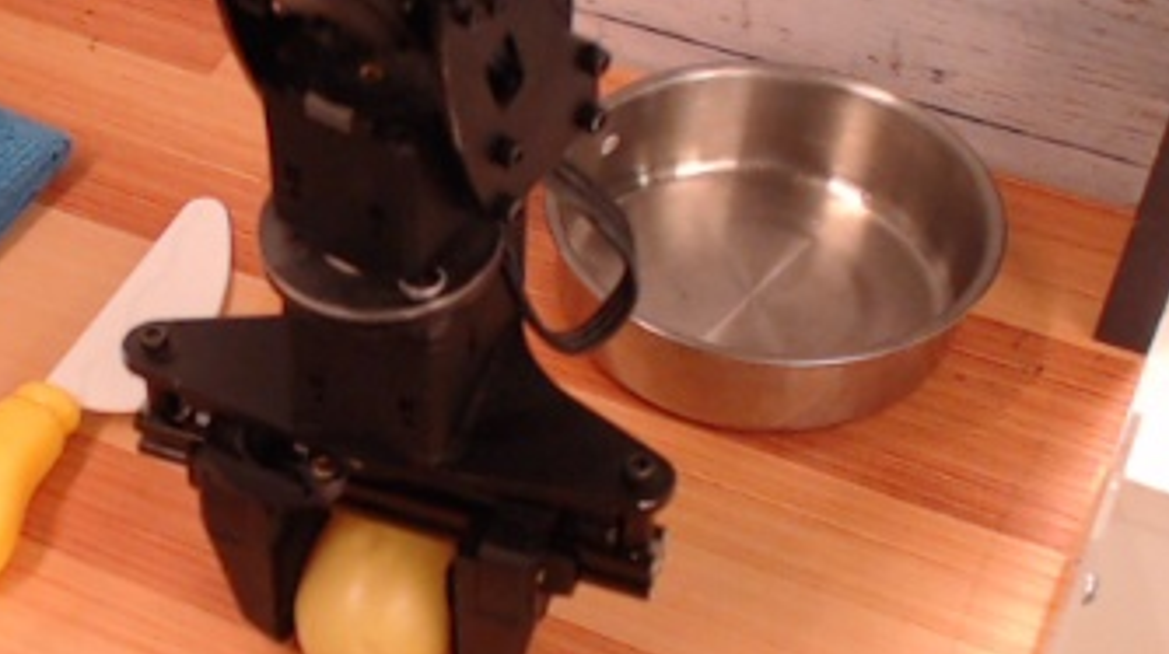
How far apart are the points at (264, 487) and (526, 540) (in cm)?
5.0
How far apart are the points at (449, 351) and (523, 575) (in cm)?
4.6
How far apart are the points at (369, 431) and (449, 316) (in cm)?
3.7
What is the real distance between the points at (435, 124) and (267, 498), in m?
0.103
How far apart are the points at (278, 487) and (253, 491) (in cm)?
1.0
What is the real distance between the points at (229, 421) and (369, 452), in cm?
3.3
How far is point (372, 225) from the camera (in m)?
0.328
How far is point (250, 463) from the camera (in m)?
0.392
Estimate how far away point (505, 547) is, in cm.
37.4
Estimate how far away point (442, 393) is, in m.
0.357
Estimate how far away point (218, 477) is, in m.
0.391
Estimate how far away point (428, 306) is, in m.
0.333
